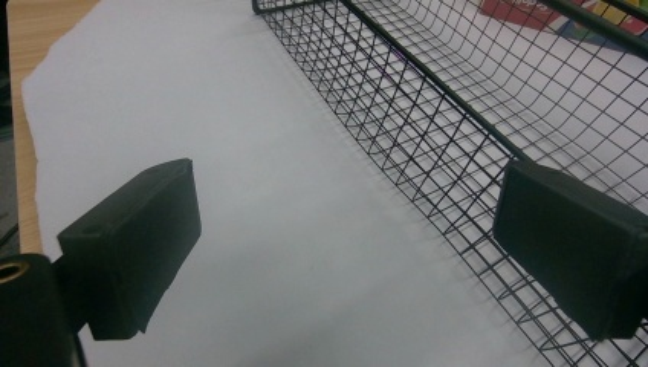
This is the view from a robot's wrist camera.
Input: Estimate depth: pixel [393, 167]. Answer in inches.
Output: 8.2 inches
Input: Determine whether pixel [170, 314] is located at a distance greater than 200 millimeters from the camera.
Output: No
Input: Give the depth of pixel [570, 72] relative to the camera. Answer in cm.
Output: 29.5 centimeters
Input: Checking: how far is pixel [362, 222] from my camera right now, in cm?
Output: 18.5 centimeters
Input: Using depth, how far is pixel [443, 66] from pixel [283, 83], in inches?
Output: 5.5 inches
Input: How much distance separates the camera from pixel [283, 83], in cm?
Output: 25.1 centimeters
